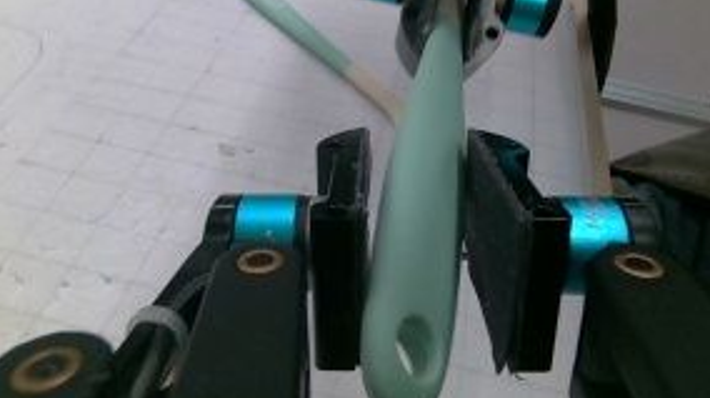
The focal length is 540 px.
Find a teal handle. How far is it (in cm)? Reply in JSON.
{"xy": [411, 306], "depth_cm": 7.8}
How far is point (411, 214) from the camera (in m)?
0.087
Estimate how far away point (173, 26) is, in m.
0.298
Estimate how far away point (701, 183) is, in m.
0.359
